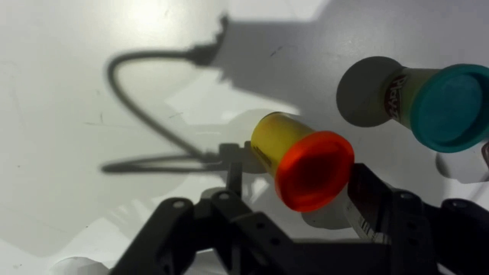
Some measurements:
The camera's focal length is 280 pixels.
Question: Can you tell whether the orange-red plastic lid at column 318, row 159 is broader than 0.88 inches? (Y/N)
Answer: Y.

Question: How far away from the viewer does the orange-red plastic lid at column 318, row 159 sit in inches?
Answer: 6.2 inches.

